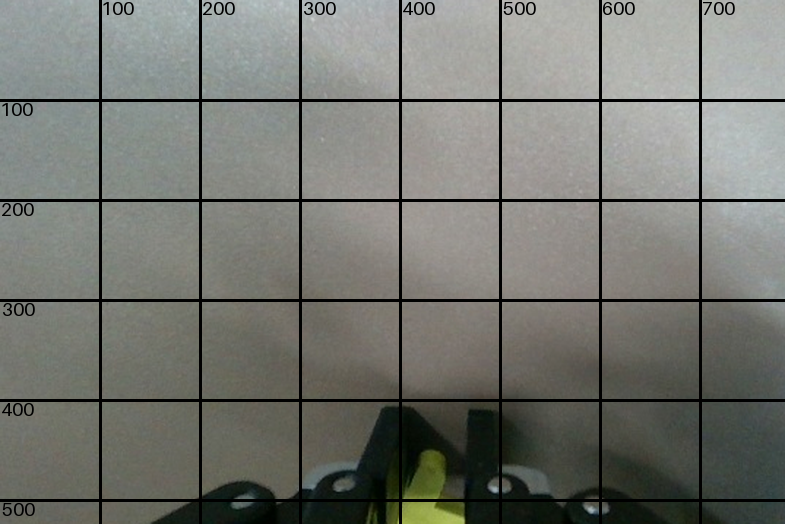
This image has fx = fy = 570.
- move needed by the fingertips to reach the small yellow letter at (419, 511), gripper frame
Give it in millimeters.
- 3 millimetres to the left / 3 millimetres down / 22 millimetres back.
